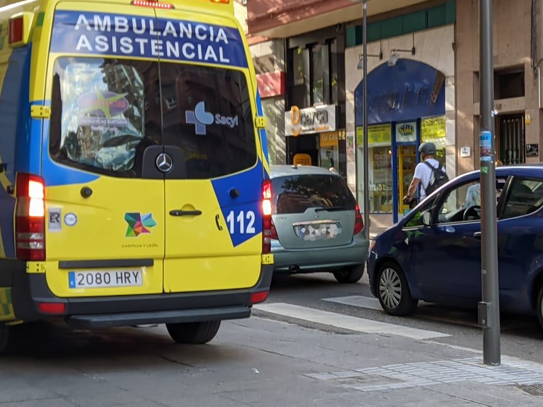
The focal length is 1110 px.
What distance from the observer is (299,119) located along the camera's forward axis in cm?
3394

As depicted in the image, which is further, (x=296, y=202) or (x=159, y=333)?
(x=296, y=202)

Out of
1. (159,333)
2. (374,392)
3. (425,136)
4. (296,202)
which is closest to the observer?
(374,392)

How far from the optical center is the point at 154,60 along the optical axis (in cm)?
839

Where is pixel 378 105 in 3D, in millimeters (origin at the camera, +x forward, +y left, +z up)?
(29881, -2903, 2654)

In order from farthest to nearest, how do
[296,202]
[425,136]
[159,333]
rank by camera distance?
[425,136]
[296,202]
[159,333]

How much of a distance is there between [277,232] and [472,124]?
13.0m

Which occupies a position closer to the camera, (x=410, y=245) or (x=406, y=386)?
(x=406, y=386)

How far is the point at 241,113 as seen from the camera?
8801mm

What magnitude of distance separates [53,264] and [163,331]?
2.88m

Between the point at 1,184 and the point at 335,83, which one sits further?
the point at 335,83

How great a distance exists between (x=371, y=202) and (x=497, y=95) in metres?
5.78

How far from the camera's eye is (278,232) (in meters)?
14.5

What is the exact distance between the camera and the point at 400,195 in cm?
2940

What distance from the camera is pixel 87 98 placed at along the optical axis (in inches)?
320

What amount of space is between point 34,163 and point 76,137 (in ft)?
1.20

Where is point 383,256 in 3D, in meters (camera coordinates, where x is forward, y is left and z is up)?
(12.48, -1.27, -0.60)

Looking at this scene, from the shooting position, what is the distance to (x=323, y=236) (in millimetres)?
14736

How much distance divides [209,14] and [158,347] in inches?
114

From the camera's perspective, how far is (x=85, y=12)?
26.8 ft

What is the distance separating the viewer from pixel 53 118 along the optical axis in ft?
26.1

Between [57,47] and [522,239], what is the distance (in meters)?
4.74

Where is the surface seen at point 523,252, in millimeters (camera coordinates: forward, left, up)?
(10304, -2374, -463)
